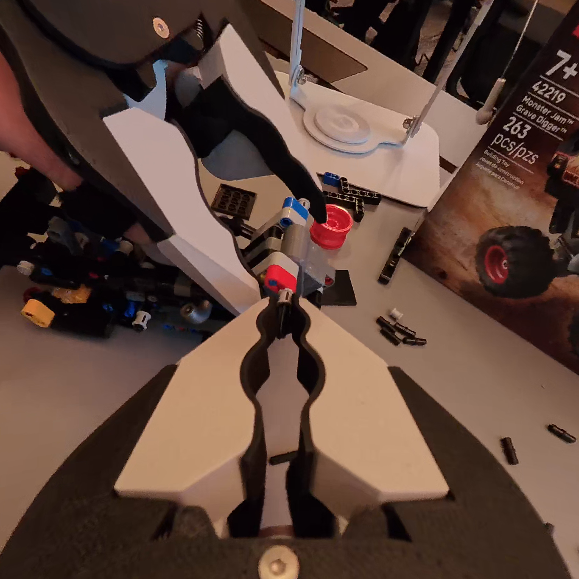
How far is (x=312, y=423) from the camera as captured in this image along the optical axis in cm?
7.4

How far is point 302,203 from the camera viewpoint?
0.187 metres

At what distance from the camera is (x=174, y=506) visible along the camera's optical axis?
0.186ft

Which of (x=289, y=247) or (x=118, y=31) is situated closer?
(x=118, y=31)

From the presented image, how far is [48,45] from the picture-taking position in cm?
10.6

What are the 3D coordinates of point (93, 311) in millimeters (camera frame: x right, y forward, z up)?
(-107, 184, -13)

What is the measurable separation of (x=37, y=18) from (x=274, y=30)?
0.510 meters

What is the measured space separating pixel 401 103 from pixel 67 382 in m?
0.488

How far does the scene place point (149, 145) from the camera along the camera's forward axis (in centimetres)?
12.5

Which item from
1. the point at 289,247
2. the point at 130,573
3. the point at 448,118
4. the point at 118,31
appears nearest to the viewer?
the point at 130,573

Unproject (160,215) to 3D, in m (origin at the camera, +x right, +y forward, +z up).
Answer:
(-0.046, 0.124, 0.025)

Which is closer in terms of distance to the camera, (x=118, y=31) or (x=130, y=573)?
(x=130, y=573)

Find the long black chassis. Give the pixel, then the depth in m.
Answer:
[74, 290], 0.174 m

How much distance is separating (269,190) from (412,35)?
78.72 inches

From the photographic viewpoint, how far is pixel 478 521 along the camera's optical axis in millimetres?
55

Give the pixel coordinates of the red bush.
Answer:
(279, 277)

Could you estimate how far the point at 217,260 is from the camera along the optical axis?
0.460 feet

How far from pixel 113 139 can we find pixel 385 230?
245 millimetres

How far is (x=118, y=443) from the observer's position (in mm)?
67
